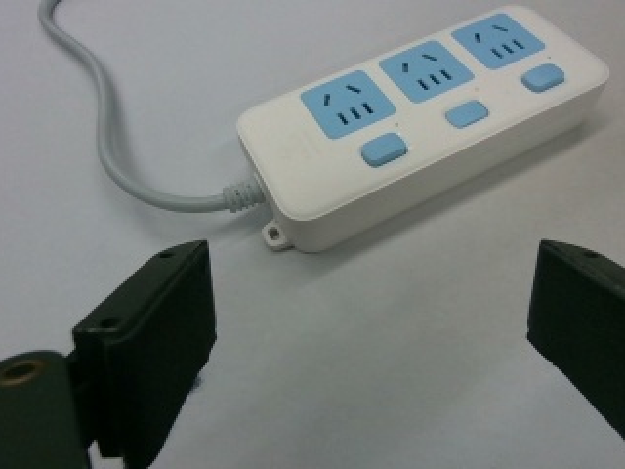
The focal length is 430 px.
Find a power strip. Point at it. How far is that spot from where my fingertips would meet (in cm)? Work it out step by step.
Where the fingertips would meet: pixel (376, 262), depth ≈ 11.4 cm
Power strip: pixel (364, 141), depth ≈ 18.1 cm
Ahead = object depth − fingertip depth = 18.1 − 11.4 = 6.7 cm
Right of the fingertips ≈ 0.1 cm
Down from the fingertips ≈ -4.7 cm
Straight-line distance = √(ahead² + right² + down²) = √(6.7² + 0.1² + (-4.7)²) = 8.2 cm
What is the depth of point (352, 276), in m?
0.184
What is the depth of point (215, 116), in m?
0.237
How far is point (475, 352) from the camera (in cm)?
16.4
